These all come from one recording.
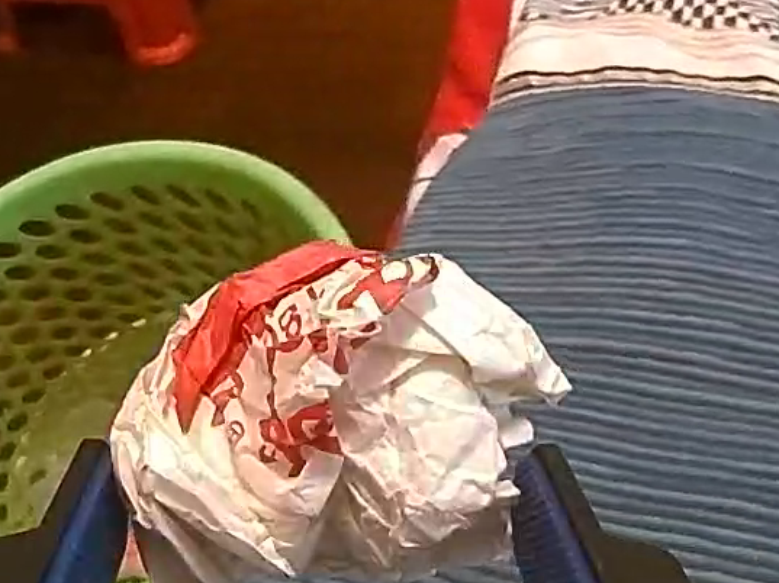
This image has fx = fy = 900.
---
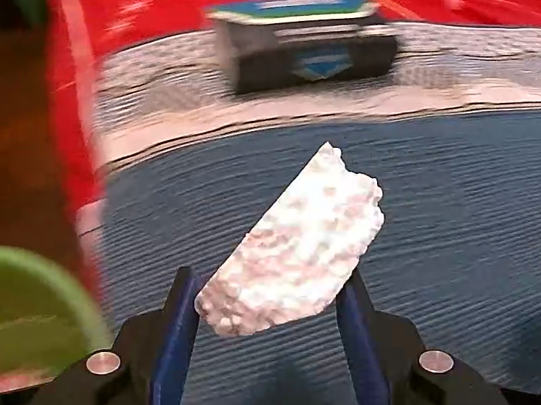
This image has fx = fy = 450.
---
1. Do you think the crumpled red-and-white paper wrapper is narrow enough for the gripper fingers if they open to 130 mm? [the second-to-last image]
Yes.
